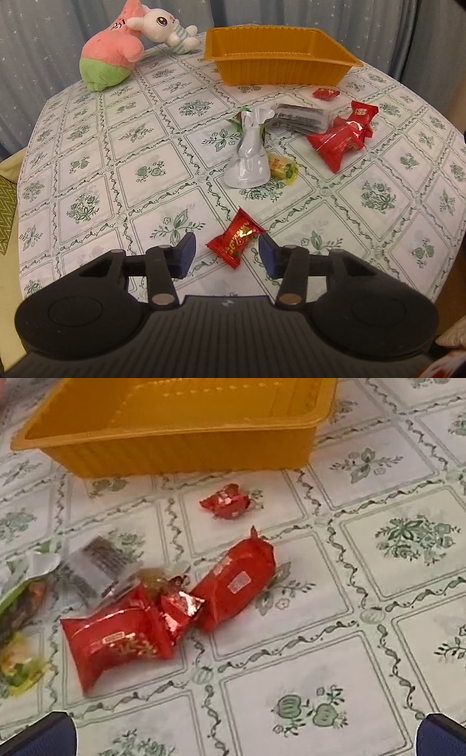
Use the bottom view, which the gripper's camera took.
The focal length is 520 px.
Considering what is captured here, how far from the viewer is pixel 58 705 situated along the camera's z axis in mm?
311

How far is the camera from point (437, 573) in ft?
0.975

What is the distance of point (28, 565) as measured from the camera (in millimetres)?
371

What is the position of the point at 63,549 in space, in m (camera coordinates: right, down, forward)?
(-0.139, -0.015, 0.414)

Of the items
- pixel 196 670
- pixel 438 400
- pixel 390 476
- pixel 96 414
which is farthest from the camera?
pixel 96 414

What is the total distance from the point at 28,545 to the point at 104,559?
126mm

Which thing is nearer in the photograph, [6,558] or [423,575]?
[423,575]

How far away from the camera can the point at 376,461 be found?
1.253 feet

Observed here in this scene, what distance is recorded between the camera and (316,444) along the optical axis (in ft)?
1.360

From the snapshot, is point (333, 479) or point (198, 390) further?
point (198, 390)

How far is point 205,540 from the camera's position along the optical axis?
1.222ft

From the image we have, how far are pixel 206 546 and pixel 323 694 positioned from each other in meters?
0.144

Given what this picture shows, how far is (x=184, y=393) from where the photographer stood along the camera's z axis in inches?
20.61

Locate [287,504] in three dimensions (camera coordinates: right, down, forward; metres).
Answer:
(0.039, -0.045, 0.374)

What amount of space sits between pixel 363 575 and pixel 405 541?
1.50 inches

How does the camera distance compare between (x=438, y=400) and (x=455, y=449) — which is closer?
(x=455, y=449)

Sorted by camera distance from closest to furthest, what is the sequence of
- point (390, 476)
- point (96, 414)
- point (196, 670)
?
point (196, 670) < point (390, 476) < point (96, 414)

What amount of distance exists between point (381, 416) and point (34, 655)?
1.084 ft

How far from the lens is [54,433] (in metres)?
0.456

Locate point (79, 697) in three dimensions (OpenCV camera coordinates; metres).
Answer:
(-0.096, 0.080, 0.310)

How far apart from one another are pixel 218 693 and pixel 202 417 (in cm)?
28.7

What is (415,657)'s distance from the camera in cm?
26.7

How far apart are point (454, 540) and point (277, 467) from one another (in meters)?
0.149
